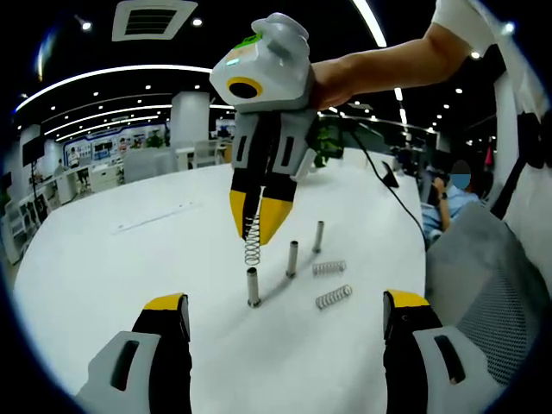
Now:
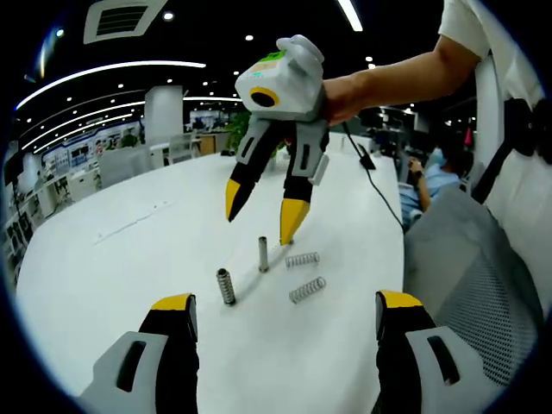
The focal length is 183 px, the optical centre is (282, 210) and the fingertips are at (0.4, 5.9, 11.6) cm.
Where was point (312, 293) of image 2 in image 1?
[338, 300]
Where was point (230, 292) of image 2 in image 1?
[256, 293]
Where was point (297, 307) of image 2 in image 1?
[322, 313]
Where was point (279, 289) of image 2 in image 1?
[305, 294]
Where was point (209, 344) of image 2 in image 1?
[226, 344]
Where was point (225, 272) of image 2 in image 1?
[255, 272]
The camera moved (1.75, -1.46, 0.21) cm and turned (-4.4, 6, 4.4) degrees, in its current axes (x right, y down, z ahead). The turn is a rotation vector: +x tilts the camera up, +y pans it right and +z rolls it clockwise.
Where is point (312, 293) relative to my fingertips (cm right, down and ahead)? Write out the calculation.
Same point in image 1: (338, 300)
Lens distortion: too large to triangulate
Depth by eye ≈ 22.9 cm
Right of the camera ≈ 4.0 cm
Down from the camera ≈ 11.3 cm
From the fingertips = (right, down, depth) − fingertips = (4.0, 11.3, 22.9) − (0.4, 5.9, 11.6) = (3.6, 5.4, 11.3) cm
Between the fingers? no
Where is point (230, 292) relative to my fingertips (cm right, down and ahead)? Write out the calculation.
Same point in image 1: (256, 293)
Lens distortion: too large to triangulate
Depth by eye ≈ 19.7 cm
Right of the camera ≈ -6.2 cm
Down from the camera ≈ 9.9 cm
From the fingertips = (right, down, depth) − fingertips = (-6.2, 9.9, 19.7) − (0.4, 5.9, 11.6) = (-6.6, 4.0, 8.1) cm
Between the fingers? no
